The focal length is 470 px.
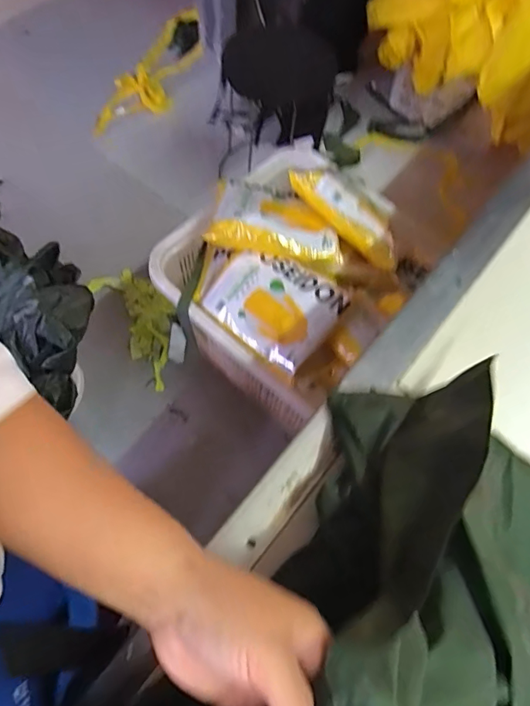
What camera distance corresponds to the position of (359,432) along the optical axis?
0.479 m

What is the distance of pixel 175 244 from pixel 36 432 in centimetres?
95.9

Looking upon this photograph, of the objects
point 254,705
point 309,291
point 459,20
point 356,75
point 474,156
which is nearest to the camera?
point 254,705

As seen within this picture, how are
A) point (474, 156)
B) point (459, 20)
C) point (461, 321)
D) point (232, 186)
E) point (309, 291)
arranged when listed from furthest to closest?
point (474, 156), point (459, 20), point (232, 186), point (309, 291), point (461, 321)

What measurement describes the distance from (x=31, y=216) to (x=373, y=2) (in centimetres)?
163.9

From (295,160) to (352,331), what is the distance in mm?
615

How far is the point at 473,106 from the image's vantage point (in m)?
1.925

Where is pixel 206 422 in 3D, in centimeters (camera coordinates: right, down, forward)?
(-17.5, 21.0, 139.5)

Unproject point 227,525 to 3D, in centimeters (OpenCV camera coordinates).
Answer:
(-3.8, 17.4, 46.4)

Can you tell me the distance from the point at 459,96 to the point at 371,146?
14.61 inches

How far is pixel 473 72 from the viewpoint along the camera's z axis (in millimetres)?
1800

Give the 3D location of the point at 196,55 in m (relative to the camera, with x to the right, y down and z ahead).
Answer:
(-0.309, -1.329, 2.181)

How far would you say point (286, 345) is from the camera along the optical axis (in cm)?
100.8

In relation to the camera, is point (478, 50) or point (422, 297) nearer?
point (422, 297)

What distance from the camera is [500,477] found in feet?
1.571

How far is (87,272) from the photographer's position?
2.150 m

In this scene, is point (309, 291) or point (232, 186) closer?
point (309, 291)

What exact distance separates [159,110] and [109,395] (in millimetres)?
1291

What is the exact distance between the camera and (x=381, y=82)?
7.668 ft

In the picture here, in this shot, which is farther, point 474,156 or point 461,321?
point 474,156

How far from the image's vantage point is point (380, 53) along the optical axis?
1976 mm

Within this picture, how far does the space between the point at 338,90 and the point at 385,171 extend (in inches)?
17.57

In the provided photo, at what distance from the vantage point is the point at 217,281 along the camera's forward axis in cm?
110.8
